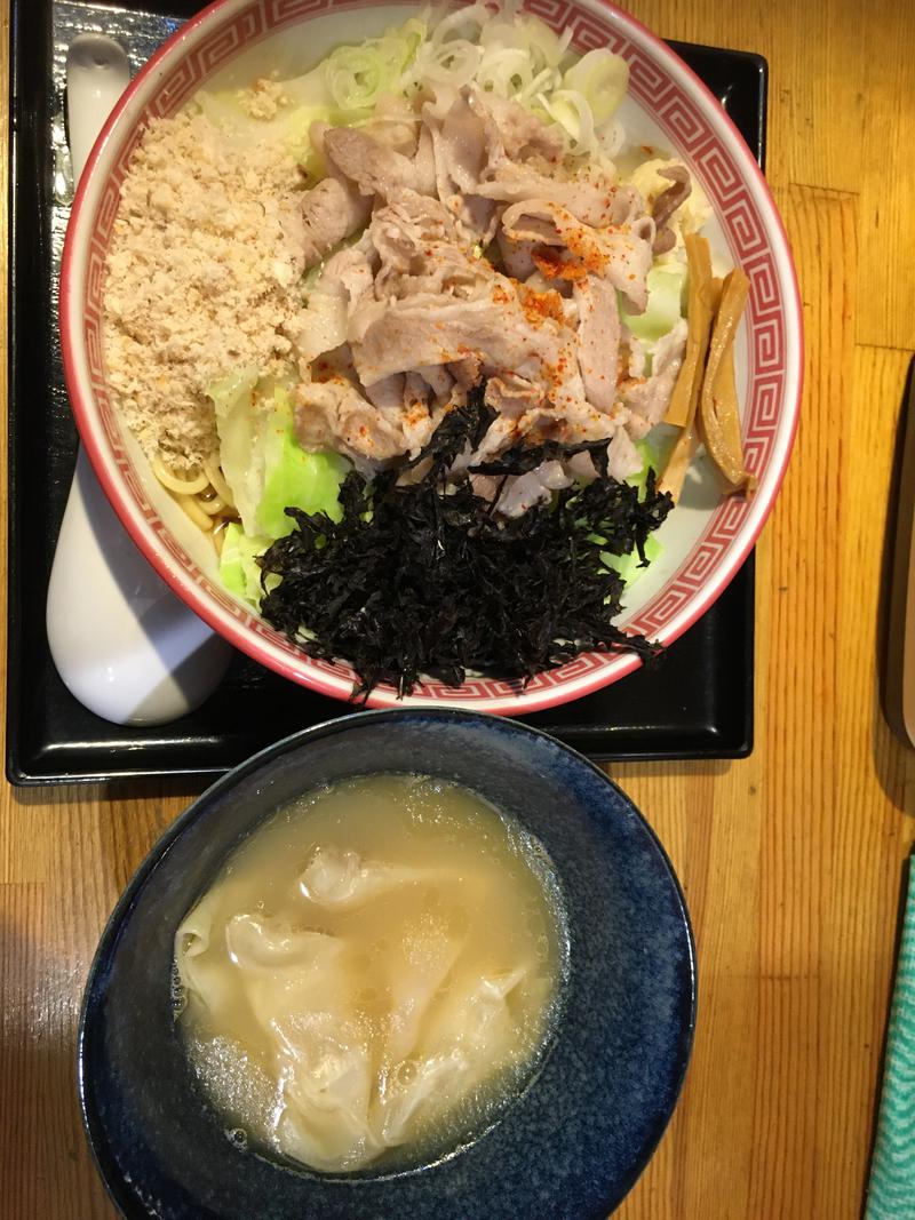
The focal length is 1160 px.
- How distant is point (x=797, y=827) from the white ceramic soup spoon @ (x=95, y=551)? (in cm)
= 23.8
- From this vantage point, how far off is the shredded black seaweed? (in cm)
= 30.0
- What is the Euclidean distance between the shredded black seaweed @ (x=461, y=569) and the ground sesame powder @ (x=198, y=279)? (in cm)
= 9.6
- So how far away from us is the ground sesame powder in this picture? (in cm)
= 28.2
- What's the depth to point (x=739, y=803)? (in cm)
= 37.5
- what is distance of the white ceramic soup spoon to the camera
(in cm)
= 30.5
